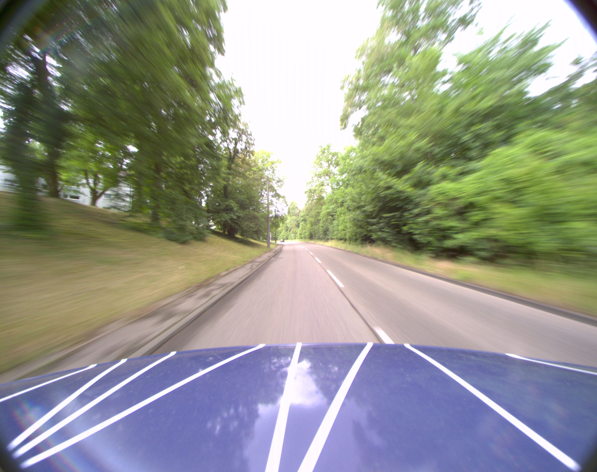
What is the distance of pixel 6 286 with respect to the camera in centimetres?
387

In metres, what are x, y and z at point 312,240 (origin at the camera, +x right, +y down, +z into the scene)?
(3.14, 0.66, 52.78)

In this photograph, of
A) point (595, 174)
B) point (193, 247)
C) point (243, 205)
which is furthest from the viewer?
point (243, 205)

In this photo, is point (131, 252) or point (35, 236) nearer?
point (35, 236)

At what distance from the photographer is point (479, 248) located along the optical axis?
7.13m

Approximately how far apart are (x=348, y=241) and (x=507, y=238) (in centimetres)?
1877

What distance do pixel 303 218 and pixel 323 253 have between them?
58.8 metres

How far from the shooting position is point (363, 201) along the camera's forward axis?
14590 millimetres

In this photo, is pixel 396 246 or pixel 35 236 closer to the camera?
pixel 35 236

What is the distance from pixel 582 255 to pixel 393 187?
20.0ft

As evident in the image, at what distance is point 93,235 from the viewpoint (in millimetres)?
7750

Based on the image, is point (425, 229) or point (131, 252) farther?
point (425, 229)

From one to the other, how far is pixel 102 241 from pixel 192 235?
598cm

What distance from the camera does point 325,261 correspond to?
536 inches

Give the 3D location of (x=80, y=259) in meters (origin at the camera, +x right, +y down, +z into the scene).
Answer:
(-6.07, 0.58, 5.79)

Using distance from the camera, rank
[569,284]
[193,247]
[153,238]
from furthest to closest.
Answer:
[193,247] > [153,238] > [569,284]

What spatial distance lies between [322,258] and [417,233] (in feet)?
24.3

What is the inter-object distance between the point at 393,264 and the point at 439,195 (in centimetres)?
394

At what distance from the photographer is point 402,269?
9.28m

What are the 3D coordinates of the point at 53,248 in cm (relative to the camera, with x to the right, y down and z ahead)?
(-686, 27, 585)

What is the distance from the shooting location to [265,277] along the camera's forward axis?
8.88m

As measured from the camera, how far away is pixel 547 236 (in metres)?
5.19

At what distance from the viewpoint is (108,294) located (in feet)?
15.8
